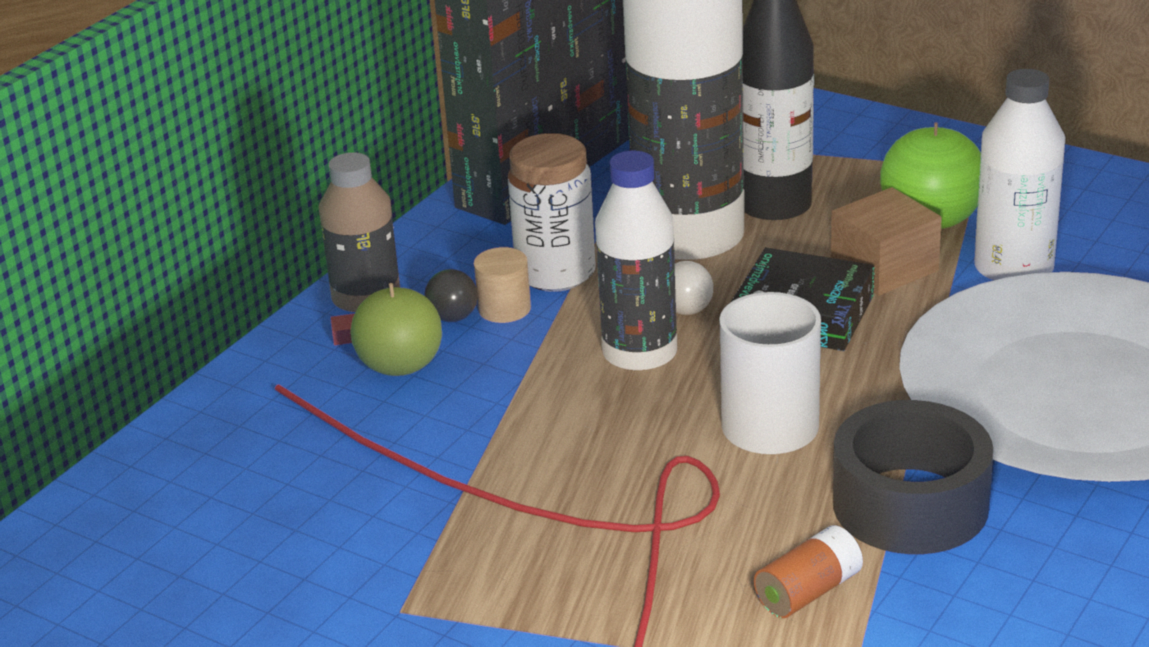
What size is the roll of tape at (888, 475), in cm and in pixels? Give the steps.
Real size ~ 9.7 cm
Edges: (833, 474), (991, 479)
Size in the image = sqrt((991 - 833)**2 + (479 - 474)**2) = 158 px
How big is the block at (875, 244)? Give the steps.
Real size ~ 8.2 cm
Edges: (839, 259), (941, 219)
Size in the image = sqrt((941 - 839)**2 + (259 - 219)**2) = 110 px
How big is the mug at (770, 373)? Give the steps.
Real size ~ 10.9 cm
Edges: (770, 292), (770, 453)
Size in the image = 453 - 292 = 161 px
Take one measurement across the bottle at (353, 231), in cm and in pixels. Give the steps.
Real size ~ 5.2 cm
Edges: (323, 235), (392, 227)
Size in the image = sqrt((392 - 323)**2 + (235 - 227)**2) = 69 px
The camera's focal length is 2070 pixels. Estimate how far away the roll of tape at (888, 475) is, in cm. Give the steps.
Distance from the camera = focal length * real size / size in the image = 2070 * 9.7 / 158 = 127.1 cm
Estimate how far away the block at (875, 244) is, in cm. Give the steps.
Distance from the camera = focal length * real size / size in the image = 2070 * 8.2 / 110 = 154.3 cm
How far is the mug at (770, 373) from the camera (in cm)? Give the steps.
Distance from the camera = focal length * real size / size in the image = 2070 * 10.9 / 161 = 140.1 cm
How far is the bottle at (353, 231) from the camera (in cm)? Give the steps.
Distance from the camera = focal length * real size / size in the image = 2070 * 5.2 / 69 = 156.0 cm
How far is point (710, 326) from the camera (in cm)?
152.5
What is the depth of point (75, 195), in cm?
169.7
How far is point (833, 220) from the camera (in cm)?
156.5
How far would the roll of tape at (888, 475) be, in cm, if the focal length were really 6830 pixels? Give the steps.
Distance from the camera = focal length * real size / size in the image = 6830 * 9.7 / 158 = 419.3 cm
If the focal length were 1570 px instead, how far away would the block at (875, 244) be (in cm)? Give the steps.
Distance from the camera = focal length * real size / size in the image = 1570 * 8.2 / 110 = 117.0 cm
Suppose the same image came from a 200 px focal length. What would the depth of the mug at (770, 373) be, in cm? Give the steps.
Distance from the camera = focal length * real size / size in the image = 200 * 10.9 / 161 = 13.5 cm
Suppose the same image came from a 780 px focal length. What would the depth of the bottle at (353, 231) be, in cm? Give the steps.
Distance from the camera = focal length * real size / size in the image = 780 * 5.2 / 69 = 58.8 cm
